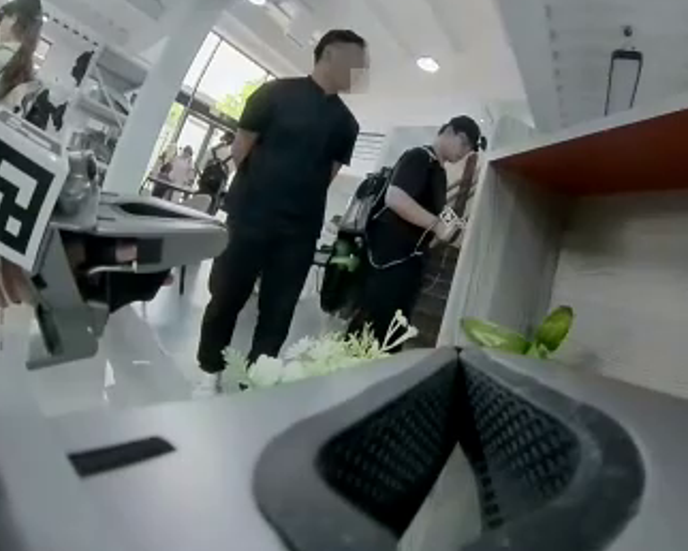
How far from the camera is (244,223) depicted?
1282 mm

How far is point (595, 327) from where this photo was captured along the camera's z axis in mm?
270

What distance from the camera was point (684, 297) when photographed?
175 millimetres

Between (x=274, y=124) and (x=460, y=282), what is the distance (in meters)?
1.051

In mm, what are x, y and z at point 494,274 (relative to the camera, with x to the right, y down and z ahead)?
(157, 4, 322)

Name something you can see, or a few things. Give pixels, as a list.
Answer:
- flowers (317, 357)

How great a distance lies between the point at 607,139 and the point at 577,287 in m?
0.197

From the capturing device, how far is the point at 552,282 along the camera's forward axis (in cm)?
33.6

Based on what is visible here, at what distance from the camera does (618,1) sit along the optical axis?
2.999ft

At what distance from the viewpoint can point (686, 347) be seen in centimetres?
17.0

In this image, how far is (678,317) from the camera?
0.180 metres

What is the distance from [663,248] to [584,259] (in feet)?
0.318

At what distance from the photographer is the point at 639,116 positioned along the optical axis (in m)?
0.119

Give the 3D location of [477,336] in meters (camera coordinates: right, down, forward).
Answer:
(0.129, 0.066, 0.311)

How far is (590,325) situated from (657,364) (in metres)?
0.085
